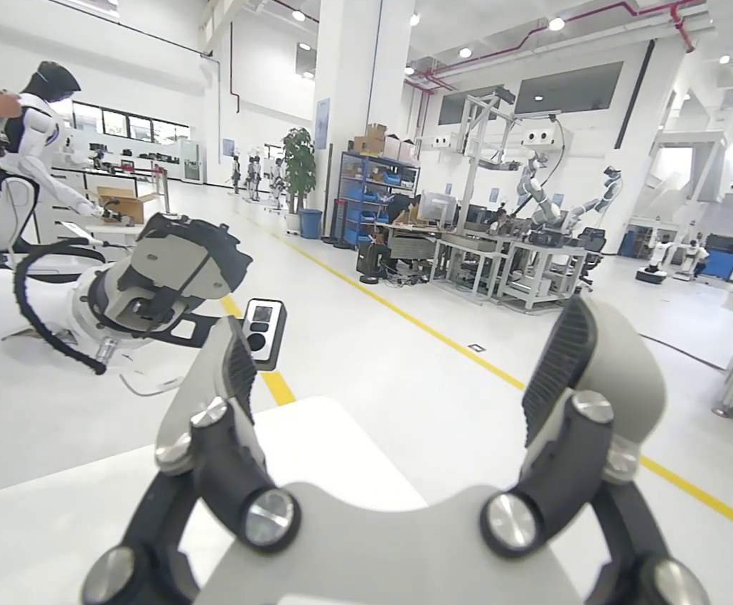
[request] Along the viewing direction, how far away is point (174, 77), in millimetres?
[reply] I'd estimate 6738 millimetres.
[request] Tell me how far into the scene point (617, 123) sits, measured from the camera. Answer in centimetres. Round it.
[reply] Looks like 517 centimetres.
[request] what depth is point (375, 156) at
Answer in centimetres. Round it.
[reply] About 488 centimetres from the camera.
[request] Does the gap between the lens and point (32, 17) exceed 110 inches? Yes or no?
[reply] yes
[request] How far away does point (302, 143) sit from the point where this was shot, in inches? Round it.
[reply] Somewhere near 206 inches.
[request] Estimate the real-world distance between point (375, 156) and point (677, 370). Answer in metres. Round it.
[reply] That's roughly 4.52 metres.
